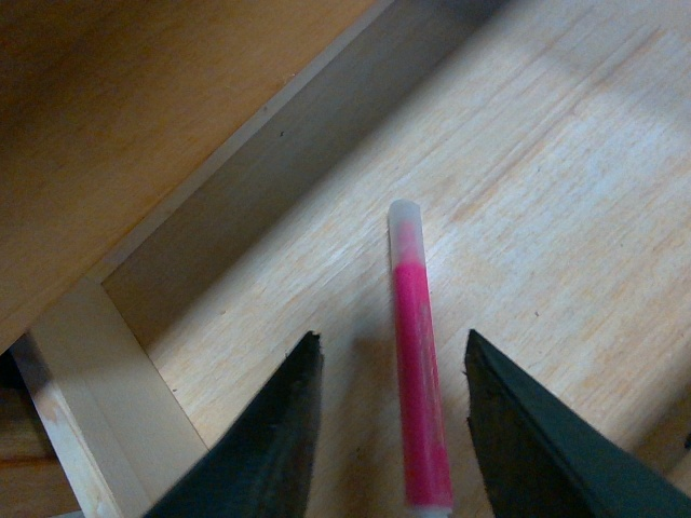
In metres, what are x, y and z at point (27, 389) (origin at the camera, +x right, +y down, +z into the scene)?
(-0.112, 0.044, 0.151)

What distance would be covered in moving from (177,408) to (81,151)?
14.0 centimetres

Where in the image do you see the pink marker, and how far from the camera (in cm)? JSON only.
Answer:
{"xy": [418, 409], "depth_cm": 16.0}

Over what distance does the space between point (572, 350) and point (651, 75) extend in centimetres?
14.6

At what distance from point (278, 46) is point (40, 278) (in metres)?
0.082

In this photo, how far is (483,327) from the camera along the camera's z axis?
186mm

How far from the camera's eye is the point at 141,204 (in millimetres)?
110

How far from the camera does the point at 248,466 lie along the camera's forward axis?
0.063 m

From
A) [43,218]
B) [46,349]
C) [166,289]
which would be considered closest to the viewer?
[43,218]

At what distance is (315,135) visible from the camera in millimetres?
249

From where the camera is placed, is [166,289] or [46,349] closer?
[46,349]

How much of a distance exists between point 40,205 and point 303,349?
6.6 centimetres

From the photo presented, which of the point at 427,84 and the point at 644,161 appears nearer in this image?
the point at 644,161

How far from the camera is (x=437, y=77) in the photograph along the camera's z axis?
0.243m

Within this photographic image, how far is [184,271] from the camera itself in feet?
0.765

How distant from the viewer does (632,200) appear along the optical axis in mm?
190

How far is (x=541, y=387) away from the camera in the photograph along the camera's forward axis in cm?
8.1

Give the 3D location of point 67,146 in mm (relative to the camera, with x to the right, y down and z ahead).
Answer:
(-59, -25, 91)
